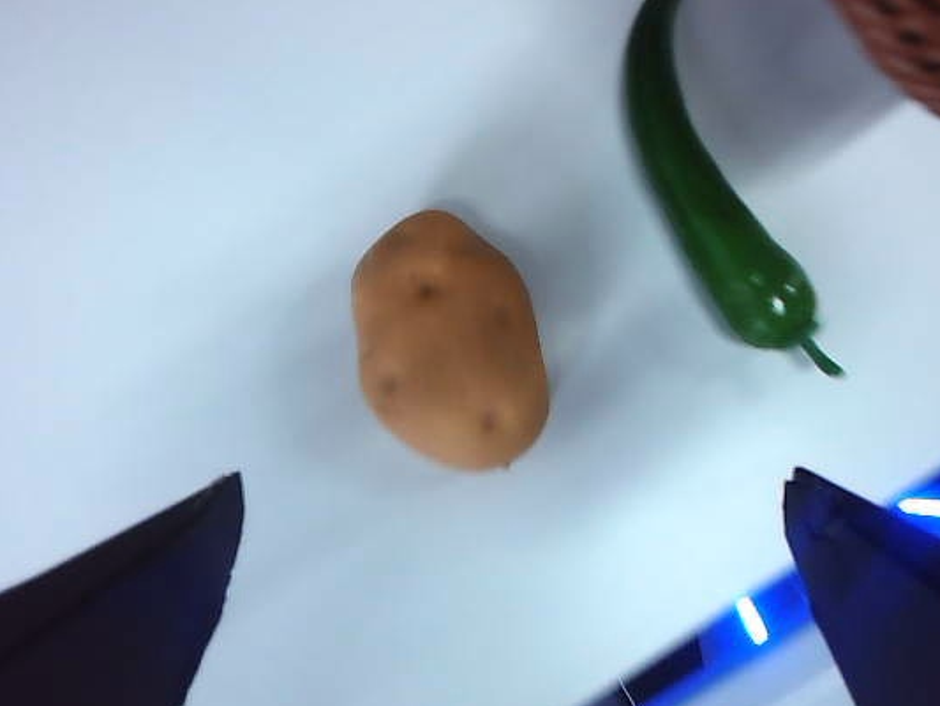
**Question:** Give the depth of the potato seen at (448, 341) relative to the camera. No need to be exact.
**Answer:** About 25 centimetres.

**Question:** How long is the potato seen at (448, 341), as best you can tell? No need to be exact.
**Answer:** About 9 centimetres.

**Question:** Could you tell me the width of the potato seen at (448, 341)? No need to be exact.
**Answer:** About 6 centimetres.

